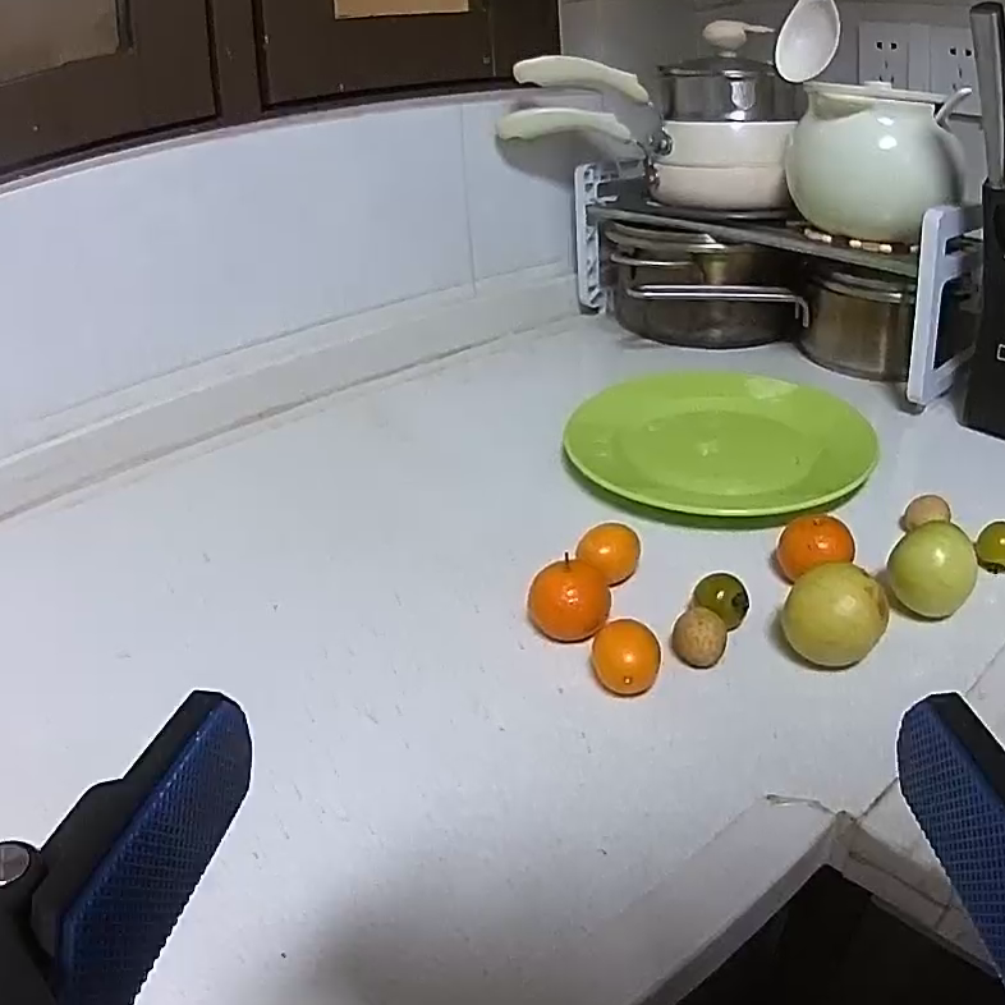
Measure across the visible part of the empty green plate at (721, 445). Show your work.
Real span ≈ 22.1 cm
Opposite edges: (562, 439), (880, 454)
Apparent span = sqrt((880 - 562)^2 + (454 - 439)^2) = 318 px
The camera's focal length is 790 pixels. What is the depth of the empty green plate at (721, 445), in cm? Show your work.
Depth = focal length * real span / apparent span = 790 * 22.1 / 318 = 54.9 cm
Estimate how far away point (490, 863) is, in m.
0.27
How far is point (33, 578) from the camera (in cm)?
44.1
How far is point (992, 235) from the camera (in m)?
0.51
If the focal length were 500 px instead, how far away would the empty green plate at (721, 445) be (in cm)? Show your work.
Depth = focal length * real span / apparent span = 500 * 22.1 / 318 = 34.7 cm
